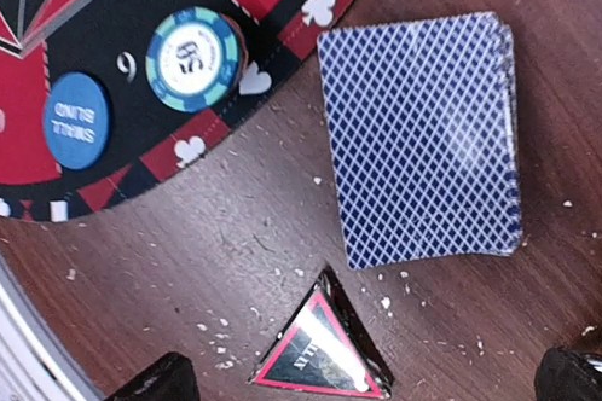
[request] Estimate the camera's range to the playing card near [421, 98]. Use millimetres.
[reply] 141 millimetres
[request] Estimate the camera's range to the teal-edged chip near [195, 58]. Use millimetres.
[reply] 143 millimetres
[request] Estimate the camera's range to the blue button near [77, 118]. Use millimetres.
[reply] 171 millimetres
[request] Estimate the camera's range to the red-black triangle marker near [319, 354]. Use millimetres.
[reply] 167 millimetres
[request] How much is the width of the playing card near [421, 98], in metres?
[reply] 0.063 metres
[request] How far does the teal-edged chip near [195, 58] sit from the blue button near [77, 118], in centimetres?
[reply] 8.5 centimetres
